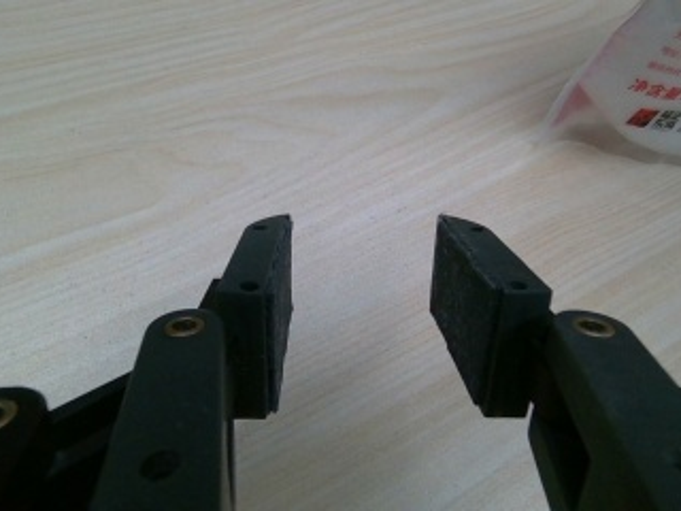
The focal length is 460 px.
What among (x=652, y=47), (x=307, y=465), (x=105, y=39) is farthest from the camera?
(x=105, y=39)

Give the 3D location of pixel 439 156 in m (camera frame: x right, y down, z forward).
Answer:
(0.039, -0.039, 0.184)

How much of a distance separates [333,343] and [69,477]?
0.287ft

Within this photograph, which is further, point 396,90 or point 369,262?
point 396,90

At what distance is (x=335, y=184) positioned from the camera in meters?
0.170

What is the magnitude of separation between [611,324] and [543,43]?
0.671 feet

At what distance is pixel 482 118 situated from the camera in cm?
19.9

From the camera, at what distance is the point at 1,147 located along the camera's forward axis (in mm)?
159

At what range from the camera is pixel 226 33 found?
0.669 ft

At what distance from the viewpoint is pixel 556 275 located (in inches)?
6.44

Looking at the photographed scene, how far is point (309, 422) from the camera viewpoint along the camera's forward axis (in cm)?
12.8

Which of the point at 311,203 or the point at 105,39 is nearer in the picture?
the point at 311,203

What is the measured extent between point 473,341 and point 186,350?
5.2 cm

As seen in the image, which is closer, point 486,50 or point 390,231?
point 390,231

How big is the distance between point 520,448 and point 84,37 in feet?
0.739

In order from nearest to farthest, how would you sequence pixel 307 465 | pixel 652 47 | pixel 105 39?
1. pixel 307 465
2. pixel 652 47
3. pixel 105 39

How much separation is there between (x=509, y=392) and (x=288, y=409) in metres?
0.066

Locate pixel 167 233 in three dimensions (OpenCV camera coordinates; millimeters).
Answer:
(-57, -7, 151)

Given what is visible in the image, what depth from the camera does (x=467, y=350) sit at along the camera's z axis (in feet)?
0.300

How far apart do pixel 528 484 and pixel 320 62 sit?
0.177 meters

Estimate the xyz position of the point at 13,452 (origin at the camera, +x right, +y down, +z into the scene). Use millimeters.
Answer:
(-37, 22, 51)

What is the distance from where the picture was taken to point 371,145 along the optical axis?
182 mm

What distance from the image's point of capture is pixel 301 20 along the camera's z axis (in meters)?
0.215
